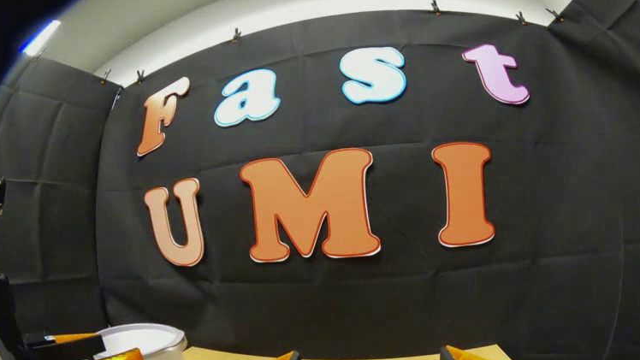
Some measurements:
Input: What's the straight distance from pixel (x=518, y=112) over to pixel (x=223, y=291) (cm)?
Output: 110.9
Input: How far away from the viewer does pixel (x=529, y=154) sit (cm)?
Output: 64.7
Input: Find which of pixel (x=224, y=349) and pixel (x=542, y=215) lies farther from the camera.
Output: pixel (x=224, y=349)
Input: Which one is more in the foreground, pixel (x=223, y=291) or pixel (x=263, y=40)?
Output: pixel (x=223, y=291)
Input: Estimate depth: pixel (x=184, y=148). Answer in cm.
Output: 80.7
Input: What's the depth of pixel (x=518, y=112) in this frame (cm)?
Output: 69.6
Input: how far pixel (x=263, y=40) from pixel (x=529, y=154)
Answer in cm.
Output: 103.2
Input: how far is pixel (x=184, y=148) from pixel (x=224, y=349) in real life
Answer in cm.
Output: 74.0
